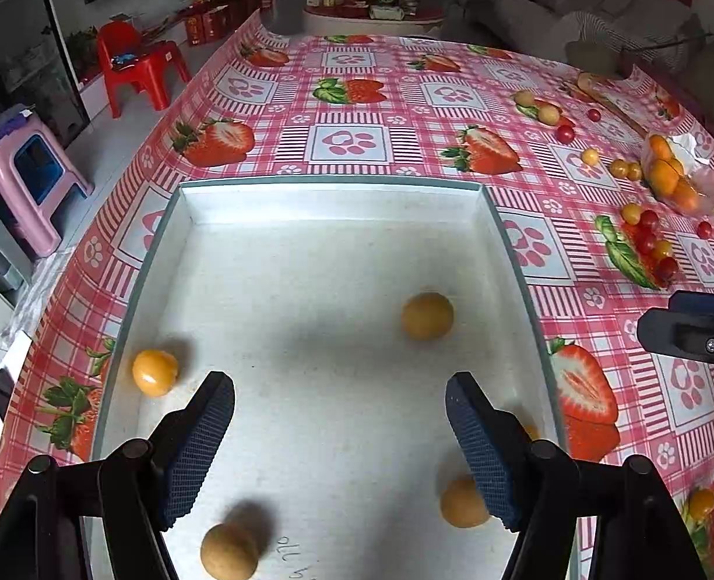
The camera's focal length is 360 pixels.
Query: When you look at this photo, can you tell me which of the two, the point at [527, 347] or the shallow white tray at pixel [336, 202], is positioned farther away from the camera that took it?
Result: the shallow white tray at pixel [336, 202]
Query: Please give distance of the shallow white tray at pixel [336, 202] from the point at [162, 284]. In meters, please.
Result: ~0.124 m
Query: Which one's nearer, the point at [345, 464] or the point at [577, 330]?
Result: the point at [345, 464]
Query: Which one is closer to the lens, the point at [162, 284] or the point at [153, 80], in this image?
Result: the point at [162, 284]
